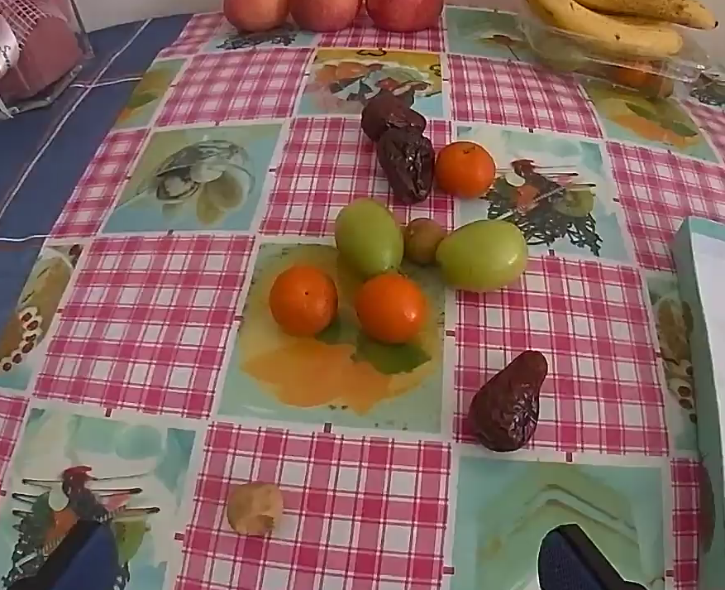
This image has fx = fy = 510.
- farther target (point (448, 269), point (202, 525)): point (448, 269)
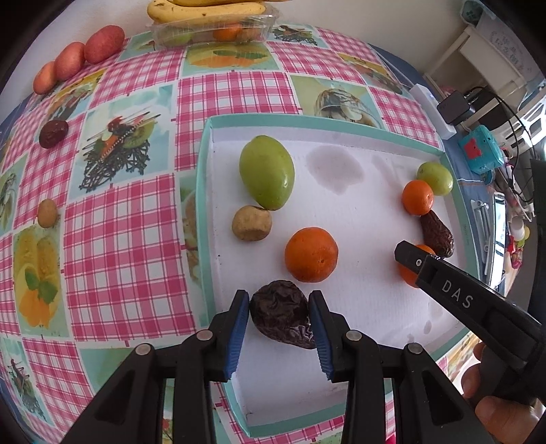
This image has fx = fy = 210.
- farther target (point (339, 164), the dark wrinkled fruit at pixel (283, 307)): point (339, 164)
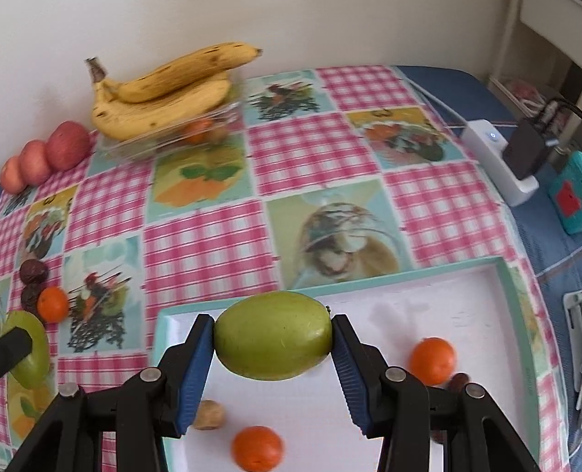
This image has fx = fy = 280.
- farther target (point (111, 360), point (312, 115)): point (312, 115)
